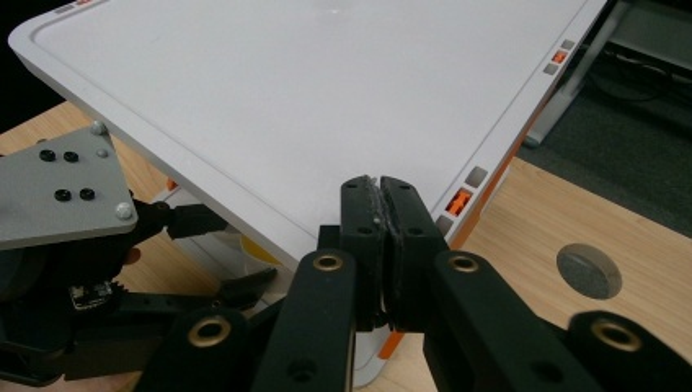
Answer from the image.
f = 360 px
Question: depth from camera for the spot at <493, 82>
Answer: 161 mm

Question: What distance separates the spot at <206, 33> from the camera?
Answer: 186 mm

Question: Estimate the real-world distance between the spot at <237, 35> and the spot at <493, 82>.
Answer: 130 mm

